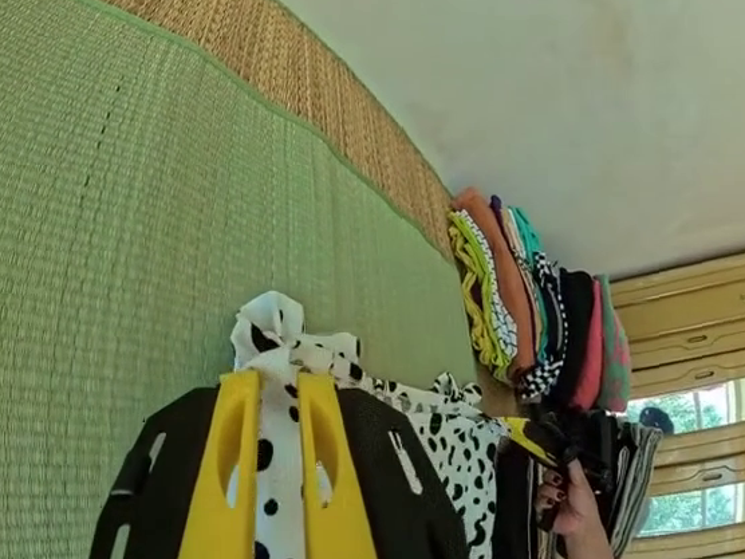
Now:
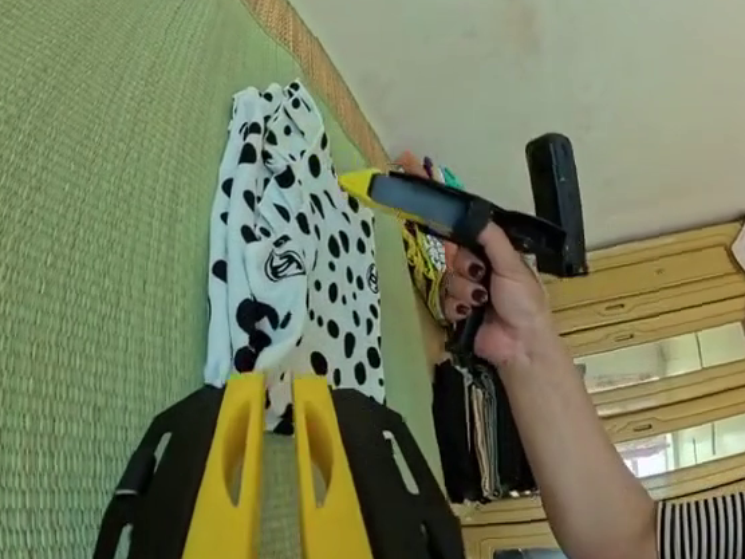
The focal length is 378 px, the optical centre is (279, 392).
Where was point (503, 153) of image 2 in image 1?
[585, 175]
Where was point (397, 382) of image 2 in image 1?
hidden
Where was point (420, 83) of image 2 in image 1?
[483, 105]
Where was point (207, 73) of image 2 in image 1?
[150, 272]
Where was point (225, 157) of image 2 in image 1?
hidden
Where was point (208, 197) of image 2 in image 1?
hidden
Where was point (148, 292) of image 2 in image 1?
out of view
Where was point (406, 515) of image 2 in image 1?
on the gripper
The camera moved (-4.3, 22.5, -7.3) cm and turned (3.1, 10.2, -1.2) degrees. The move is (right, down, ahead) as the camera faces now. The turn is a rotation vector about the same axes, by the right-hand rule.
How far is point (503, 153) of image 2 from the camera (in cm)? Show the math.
Match in image 1: (585, 175)
Lens distortion: too large to triangulate
Estimated depth ~ 81.1 cm
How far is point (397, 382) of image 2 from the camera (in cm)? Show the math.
Match in image 1: hidden, so can't triangulate
Estimated depth ~ 50.8 cm
